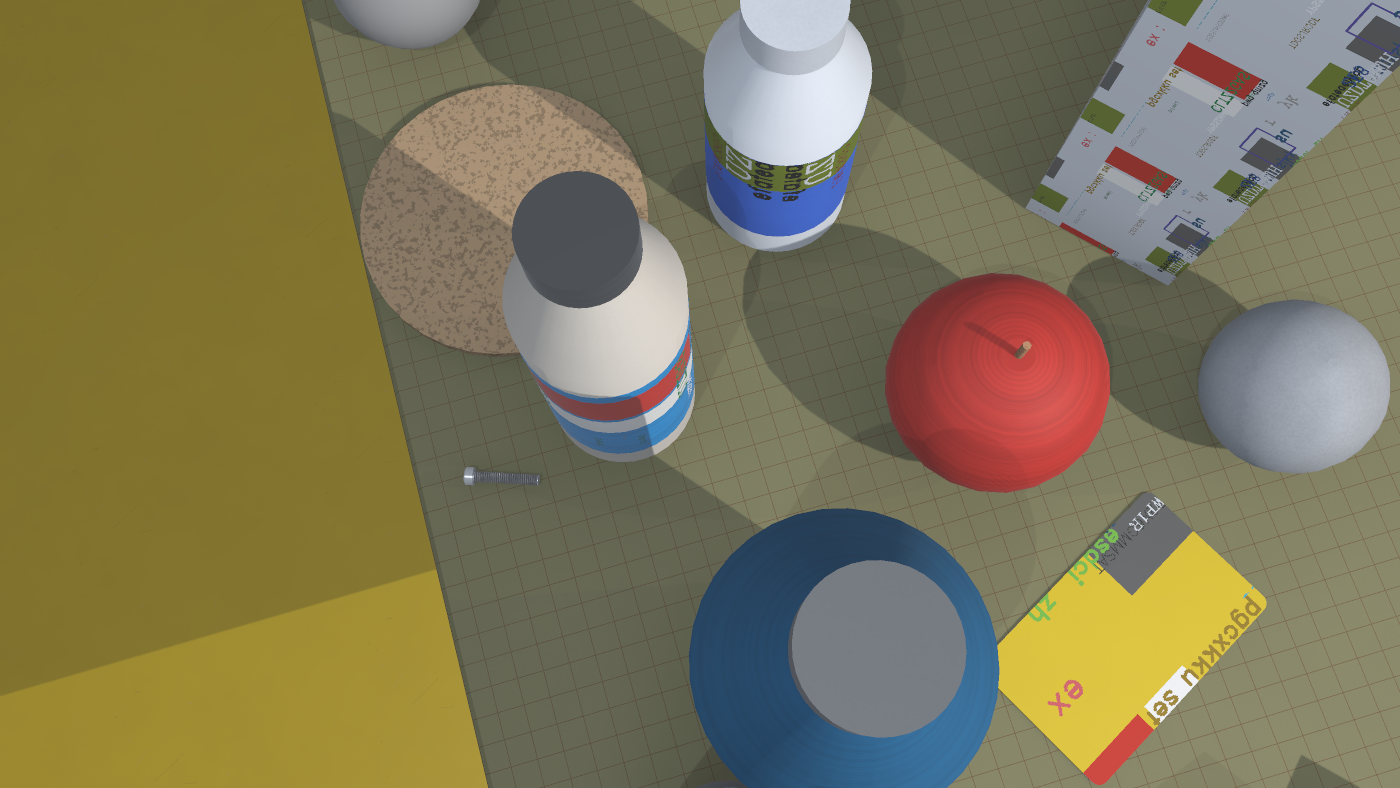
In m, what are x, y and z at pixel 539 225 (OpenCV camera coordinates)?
(-0.038, -0.040, 0.292)

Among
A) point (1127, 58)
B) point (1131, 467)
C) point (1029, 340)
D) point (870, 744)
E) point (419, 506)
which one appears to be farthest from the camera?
point (419, 506)

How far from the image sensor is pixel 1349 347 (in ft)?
1.25

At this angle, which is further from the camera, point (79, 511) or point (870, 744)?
point (79, 511)

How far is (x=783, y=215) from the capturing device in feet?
1.37

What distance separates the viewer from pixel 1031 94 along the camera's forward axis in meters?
0.47

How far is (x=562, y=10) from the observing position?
477mm

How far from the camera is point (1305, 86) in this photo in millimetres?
318

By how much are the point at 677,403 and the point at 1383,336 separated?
10.02 inches

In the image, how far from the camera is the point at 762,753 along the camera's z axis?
256 mm

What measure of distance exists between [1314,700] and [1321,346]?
120mm

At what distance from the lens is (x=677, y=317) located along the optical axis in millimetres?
331

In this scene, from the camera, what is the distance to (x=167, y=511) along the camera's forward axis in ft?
3.63

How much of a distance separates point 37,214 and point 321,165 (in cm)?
27.1

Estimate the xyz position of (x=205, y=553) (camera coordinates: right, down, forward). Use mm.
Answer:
(-435, 140, 1095)

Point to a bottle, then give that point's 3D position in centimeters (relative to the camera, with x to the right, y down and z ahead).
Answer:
[783, 119], at (2.4, -8.0, 36.1)

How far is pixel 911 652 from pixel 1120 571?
233mm

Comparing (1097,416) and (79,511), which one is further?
(79,511)
